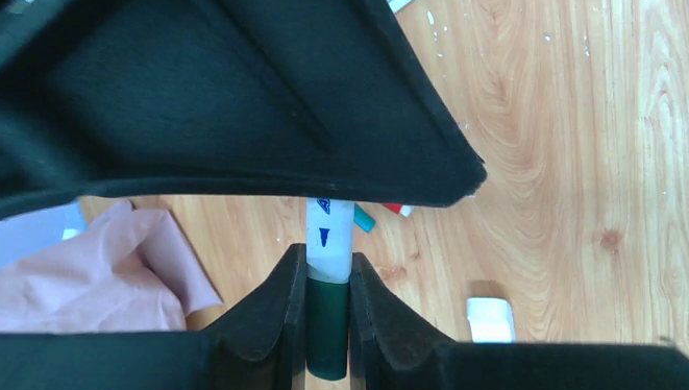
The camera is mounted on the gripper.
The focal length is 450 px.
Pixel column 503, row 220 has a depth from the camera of 33.9 centimeters.
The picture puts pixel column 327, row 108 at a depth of 9.0 centimeters.
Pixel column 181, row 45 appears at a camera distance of 7.9 centimeters.
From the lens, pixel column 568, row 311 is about 33.7 centimeters away.
